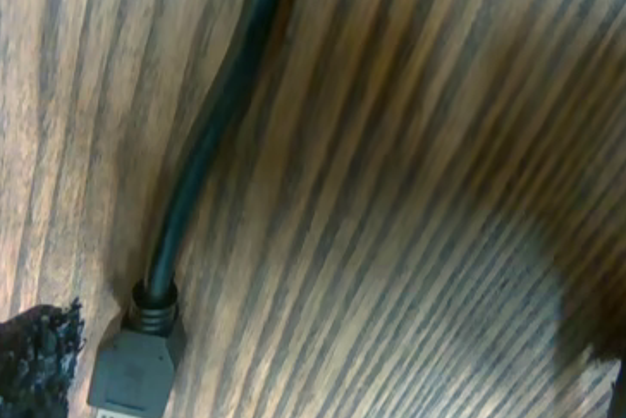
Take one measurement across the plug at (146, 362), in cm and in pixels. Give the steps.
Real size ~ 1.6 cm
Edges: (98, 348), (176, 371)
Size in the image = sqrt((176 - 98)**2 + (371 - 348)**2) = 81 px
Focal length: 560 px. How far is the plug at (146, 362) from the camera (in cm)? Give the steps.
Depth = focal length * real size / size in the image = 560 * 1.6 / 81 = 11.1 cm
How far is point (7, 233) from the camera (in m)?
0.109
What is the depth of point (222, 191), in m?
0.095
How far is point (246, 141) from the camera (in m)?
0.090
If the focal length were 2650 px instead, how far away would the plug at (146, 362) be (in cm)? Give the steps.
Depth = focal length * real size / size in the image = 2650 * 1.6 / 81 = 52.3 cm
